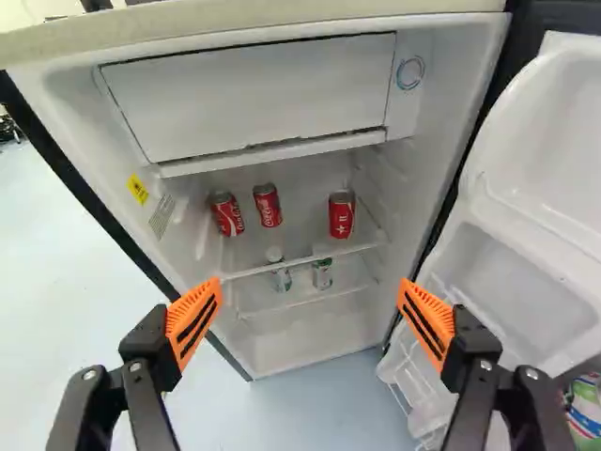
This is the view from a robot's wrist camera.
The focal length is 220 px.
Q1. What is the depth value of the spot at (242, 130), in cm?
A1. 29.2 cm

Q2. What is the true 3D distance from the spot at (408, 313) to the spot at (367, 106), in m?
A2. 0.278 m

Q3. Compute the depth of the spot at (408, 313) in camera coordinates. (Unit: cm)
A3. 16.6 cm

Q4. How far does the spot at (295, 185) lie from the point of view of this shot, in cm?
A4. 67.4 cm

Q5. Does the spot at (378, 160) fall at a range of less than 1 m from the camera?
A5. yes

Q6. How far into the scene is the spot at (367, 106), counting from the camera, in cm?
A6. 31.1 cm

